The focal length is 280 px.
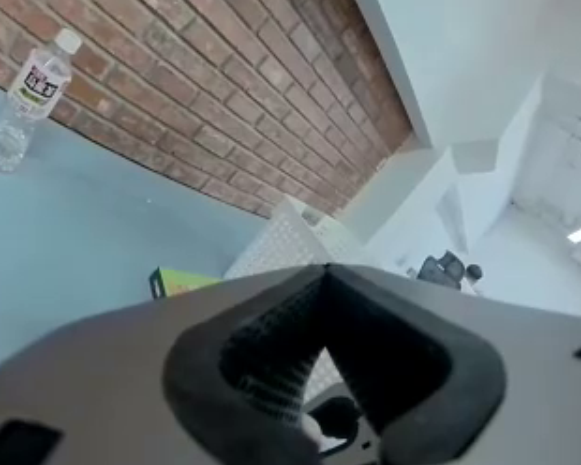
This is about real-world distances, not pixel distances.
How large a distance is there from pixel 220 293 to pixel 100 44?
1.863ft

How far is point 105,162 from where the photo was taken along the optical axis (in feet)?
1.76

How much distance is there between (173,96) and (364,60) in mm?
581

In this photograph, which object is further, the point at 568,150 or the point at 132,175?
the point at 568,150

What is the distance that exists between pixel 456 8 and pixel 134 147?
100.1cm

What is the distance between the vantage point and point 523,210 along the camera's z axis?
187.61 inches

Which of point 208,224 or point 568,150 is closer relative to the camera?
point 208,224

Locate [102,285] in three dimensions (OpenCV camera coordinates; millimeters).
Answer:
(-249, 85, 368)

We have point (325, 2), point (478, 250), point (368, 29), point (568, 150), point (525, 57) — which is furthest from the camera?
point (478, 250)

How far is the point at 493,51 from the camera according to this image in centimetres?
87.3

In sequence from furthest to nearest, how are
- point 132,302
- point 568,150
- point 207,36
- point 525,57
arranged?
point 568,150 → point 525,57 → point 207,36 → point 132,302

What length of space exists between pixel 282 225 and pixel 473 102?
1.14m

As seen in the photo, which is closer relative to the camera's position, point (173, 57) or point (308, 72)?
point (173, 57)

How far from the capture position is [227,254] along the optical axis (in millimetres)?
678

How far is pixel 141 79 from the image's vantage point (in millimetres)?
491

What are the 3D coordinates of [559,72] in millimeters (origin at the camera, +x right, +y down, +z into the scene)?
(1329, -670, 861)

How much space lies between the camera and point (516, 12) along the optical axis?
2.504 feet

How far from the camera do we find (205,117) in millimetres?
631

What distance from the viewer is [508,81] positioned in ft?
3.09

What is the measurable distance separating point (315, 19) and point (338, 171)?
0.62 m

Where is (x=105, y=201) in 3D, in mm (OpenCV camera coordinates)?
(-328, -36, 473)

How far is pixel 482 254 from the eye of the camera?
17.027 ft

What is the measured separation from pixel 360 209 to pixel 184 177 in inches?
32.41
